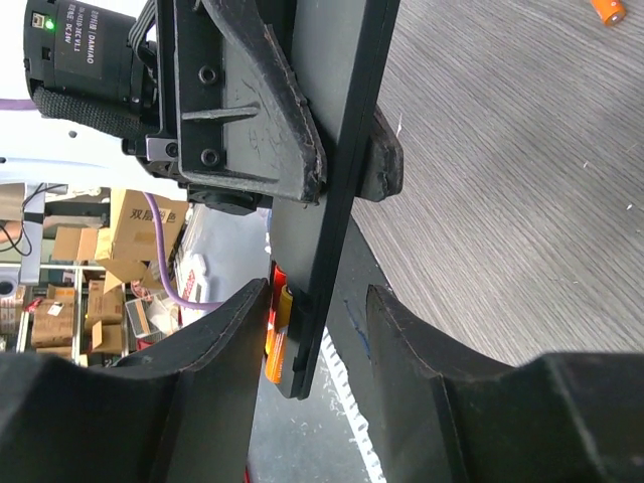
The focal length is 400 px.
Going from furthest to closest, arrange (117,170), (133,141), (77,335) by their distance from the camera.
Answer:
(77,335) → (117,170) → (133,141)

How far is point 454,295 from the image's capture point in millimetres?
299

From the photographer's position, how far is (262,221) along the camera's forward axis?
0.587m

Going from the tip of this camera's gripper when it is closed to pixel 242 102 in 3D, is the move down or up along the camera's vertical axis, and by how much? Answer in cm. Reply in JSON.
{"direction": "up", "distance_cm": 6.4}

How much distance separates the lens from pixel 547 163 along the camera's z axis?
0.247 metres

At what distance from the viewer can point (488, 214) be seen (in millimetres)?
279

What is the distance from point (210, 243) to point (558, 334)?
0.654 metres

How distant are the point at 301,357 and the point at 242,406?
39 millimetres

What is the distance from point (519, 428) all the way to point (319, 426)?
1.410ft

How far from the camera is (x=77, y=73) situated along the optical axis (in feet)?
0.644

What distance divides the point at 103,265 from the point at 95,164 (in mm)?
3028

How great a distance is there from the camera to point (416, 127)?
0.343m

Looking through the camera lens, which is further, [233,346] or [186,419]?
[233,346]

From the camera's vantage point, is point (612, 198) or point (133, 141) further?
point (133, 141)

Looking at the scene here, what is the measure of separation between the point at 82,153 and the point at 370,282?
26.7cm

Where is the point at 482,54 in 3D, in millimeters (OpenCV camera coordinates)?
(118, -139, 291)

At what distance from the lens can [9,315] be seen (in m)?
3.229

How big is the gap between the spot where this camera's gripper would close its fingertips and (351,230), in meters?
0.262

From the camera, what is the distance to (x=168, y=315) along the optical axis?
312.8 centimetres

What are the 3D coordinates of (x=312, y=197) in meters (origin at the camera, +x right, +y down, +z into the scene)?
(-0.003, -0.011, 0.096)

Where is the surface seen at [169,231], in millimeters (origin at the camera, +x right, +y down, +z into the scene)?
(-369, -22, 942)

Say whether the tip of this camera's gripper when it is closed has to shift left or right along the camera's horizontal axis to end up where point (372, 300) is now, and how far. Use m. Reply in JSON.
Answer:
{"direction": "right", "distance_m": 0.019}

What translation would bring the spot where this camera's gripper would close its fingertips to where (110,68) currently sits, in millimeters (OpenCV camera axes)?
(-107, -107, 51)

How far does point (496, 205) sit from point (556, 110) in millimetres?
69

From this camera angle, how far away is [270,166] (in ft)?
0.365

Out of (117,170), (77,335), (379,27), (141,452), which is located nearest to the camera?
(141,452)
